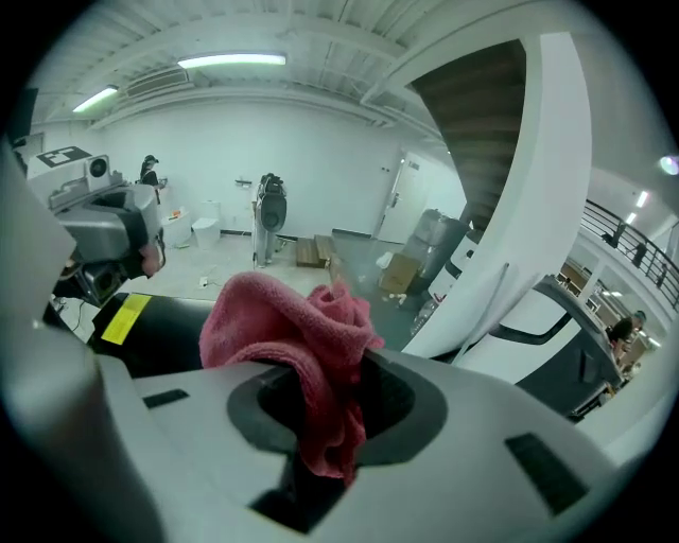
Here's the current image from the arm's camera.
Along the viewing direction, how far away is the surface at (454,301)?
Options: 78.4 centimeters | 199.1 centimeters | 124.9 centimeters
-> 78.4 centimeters
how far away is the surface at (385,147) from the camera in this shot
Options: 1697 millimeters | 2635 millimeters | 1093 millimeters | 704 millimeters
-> 2635 millimeters
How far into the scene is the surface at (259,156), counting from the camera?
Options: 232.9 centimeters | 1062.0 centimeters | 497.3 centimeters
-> 232.9 centimeters
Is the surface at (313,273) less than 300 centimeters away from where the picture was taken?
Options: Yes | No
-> Yes
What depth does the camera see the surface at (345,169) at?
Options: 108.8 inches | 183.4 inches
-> 108.8 inches
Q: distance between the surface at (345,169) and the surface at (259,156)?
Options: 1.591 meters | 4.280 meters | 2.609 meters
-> 1.591 meters
